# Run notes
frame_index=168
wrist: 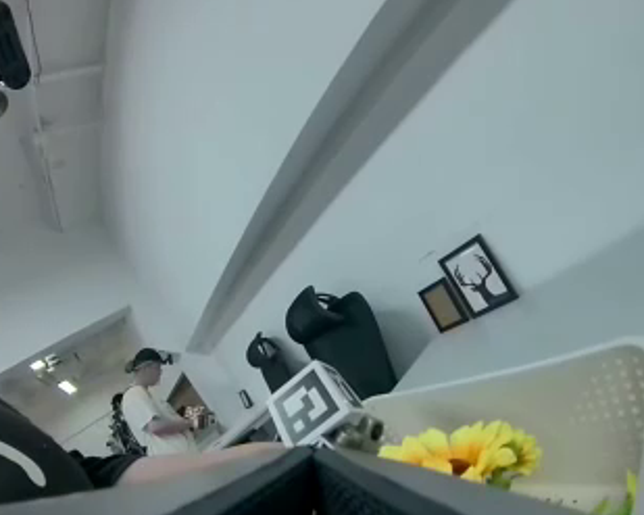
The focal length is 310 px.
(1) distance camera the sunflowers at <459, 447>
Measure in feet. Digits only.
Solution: 0.5
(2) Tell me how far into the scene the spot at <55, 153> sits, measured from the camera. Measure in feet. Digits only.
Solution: 5.8
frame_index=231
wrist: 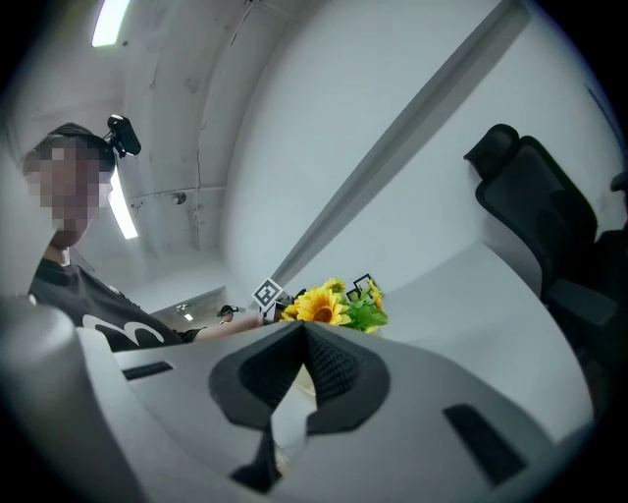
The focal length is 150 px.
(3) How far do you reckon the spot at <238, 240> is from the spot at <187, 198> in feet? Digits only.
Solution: 3.5
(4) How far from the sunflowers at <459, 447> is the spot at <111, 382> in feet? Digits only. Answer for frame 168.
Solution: 18.4
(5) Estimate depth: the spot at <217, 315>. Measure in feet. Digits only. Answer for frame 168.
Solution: 6.3
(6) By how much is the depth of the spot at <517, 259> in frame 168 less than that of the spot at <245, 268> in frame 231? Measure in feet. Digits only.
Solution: 4.4
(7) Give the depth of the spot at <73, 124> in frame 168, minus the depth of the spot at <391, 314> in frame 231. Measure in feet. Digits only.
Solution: 2.6
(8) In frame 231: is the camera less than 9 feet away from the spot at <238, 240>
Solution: Yes
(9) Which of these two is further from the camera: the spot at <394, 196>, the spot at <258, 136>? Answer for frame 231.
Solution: spot at <258, 136>
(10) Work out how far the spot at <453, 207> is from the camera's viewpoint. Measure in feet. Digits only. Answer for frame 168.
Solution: 2.6
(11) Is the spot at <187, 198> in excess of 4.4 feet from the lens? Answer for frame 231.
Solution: Yes
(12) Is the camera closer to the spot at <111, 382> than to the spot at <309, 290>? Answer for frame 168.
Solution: No
